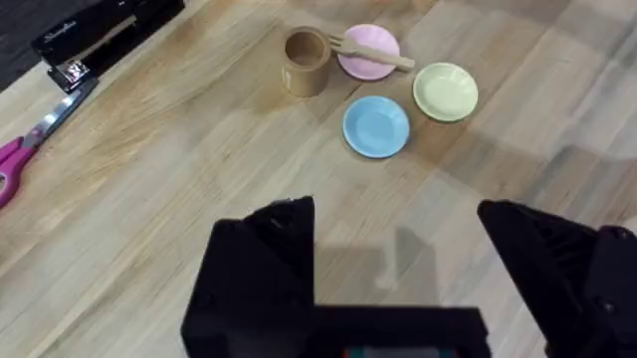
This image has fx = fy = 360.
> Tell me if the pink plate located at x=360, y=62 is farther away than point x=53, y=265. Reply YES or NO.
YES
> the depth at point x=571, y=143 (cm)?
Looks like 44.3 cm.
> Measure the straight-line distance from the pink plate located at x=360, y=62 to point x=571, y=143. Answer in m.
About 0.277 m, straight-line.
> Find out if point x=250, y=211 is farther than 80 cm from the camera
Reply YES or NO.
NO
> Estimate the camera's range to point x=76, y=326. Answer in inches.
About 14.5 in.
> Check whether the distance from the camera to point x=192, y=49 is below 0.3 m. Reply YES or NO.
NO
